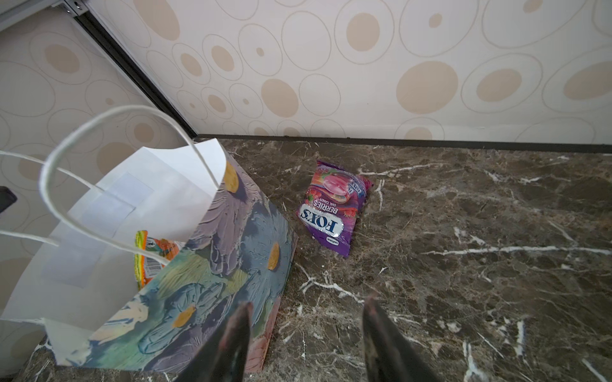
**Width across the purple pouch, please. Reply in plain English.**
That'd be about 0.103 m.

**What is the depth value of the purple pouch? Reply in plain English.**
0.414 m, roughly.

